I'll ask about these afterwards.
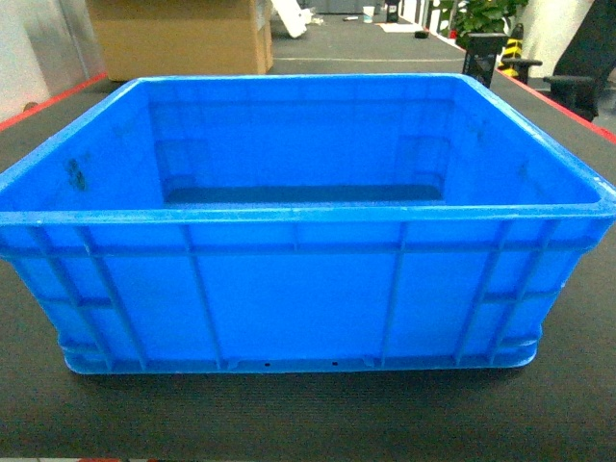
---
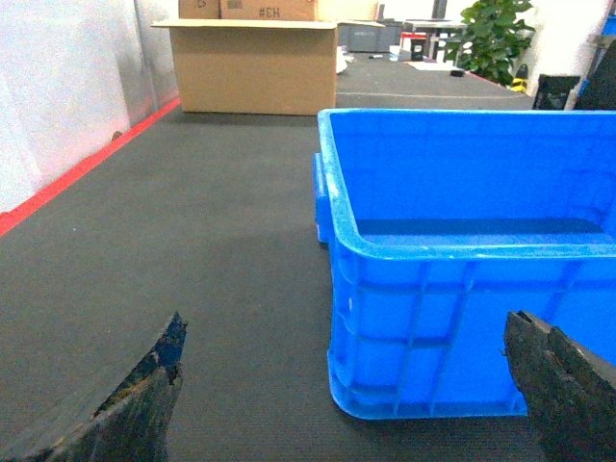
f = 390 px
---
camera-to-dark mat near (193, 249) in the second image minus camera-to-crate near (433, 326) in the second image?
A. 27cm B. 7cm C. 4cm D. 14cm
A.
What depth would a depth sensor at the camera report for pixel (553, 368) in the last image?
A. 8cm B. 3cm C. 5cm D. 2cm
A.
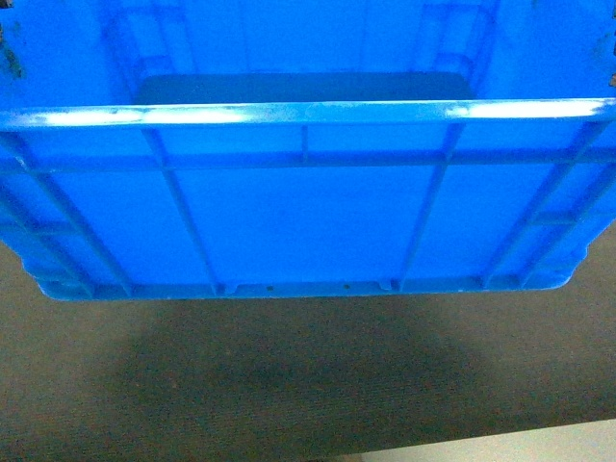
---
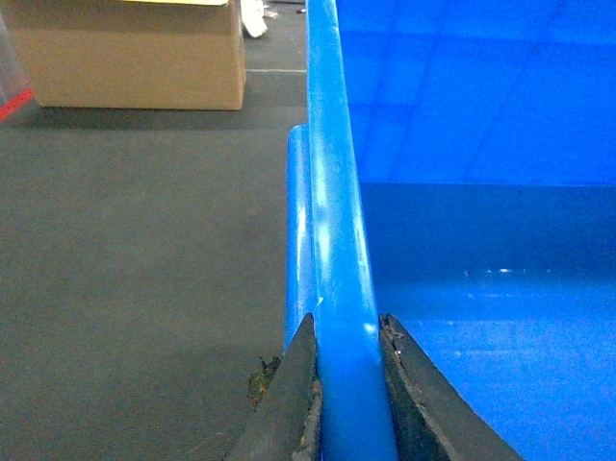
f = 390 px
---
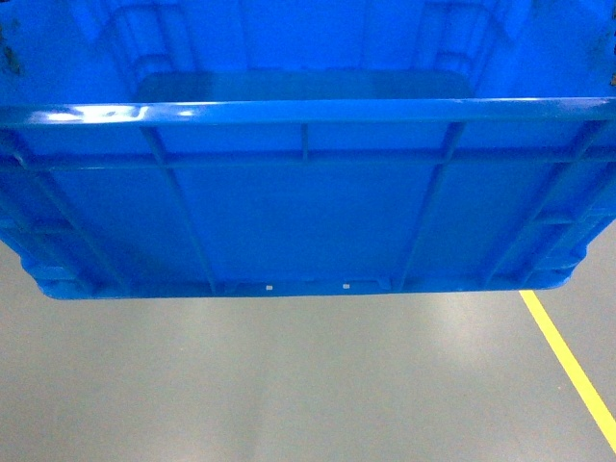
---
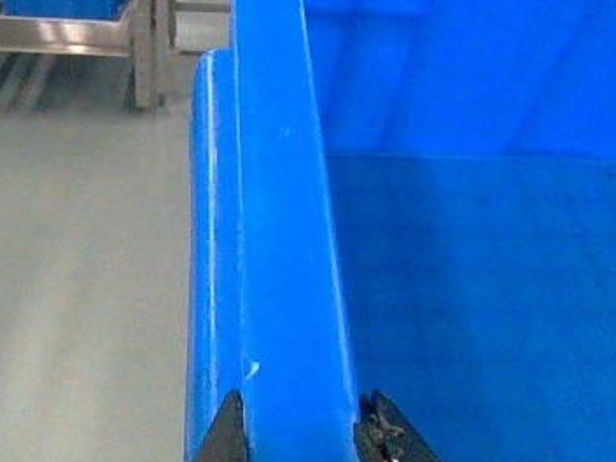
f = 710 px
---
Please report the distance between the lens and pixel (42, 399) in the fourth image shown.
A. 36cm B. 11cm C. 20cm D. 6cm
A.
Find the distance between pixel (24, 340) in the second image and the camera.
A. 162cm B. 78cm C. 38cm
C.
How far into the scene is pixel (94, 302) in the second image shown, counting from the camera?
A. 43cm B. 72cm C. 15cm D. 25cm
A.
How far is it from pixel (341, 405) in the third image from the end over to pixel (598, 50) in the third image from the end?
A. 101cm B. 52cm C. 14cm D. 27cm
D.
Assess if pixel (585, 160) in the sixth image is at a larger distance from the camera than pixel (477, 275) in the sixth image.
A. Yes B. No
A.
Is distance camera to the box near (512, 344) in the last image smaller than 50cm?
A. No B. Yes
B.
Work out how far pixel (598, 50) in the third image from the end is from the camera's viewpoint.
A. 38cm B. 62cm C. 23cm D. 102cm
C.
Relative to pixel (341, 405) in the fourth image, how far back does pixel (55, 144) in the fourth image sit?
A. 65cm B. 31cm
A.
